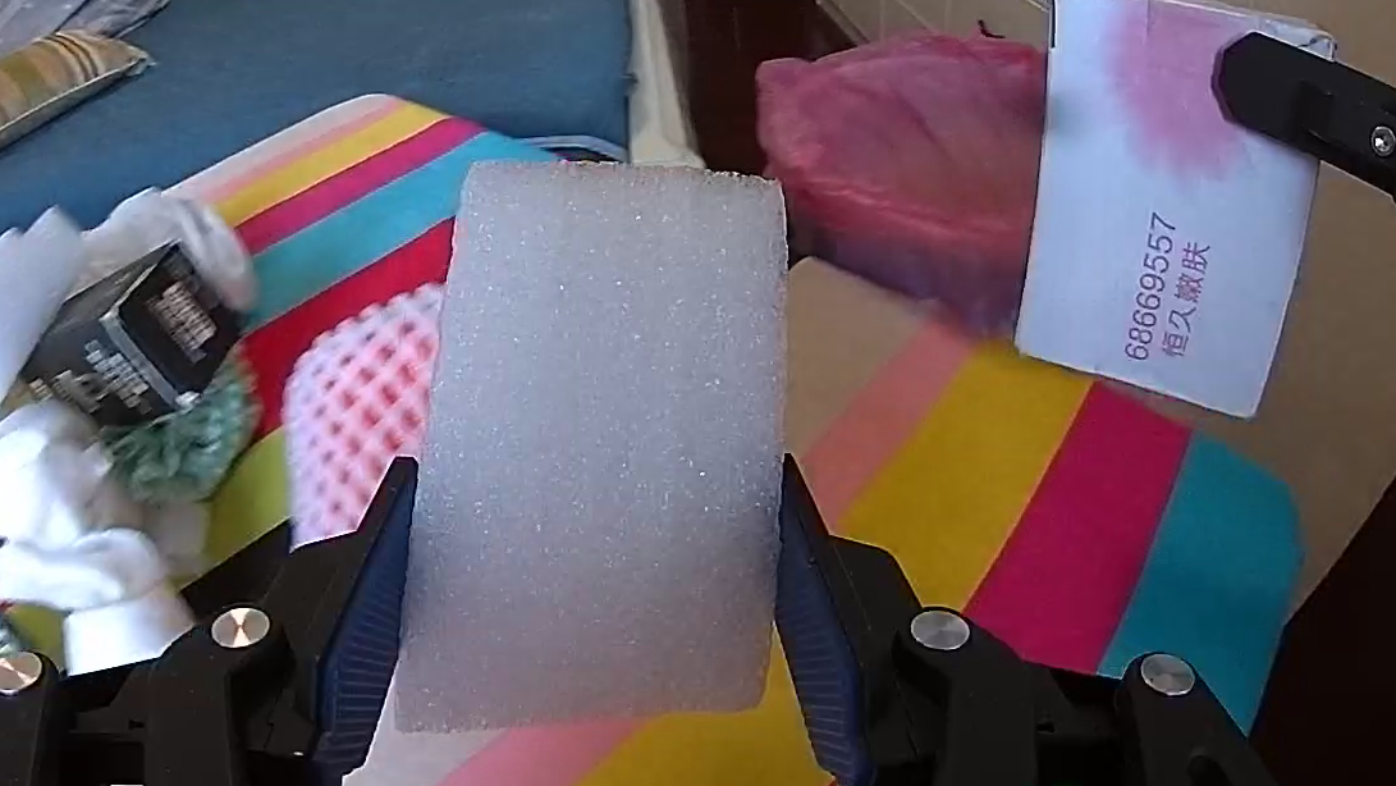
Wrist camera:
Can the hand, opened 3 cm, get around the white foam block? Return a boolean. false
please estimate depth for the white foam block
Answer in cm. Number only. 10.6
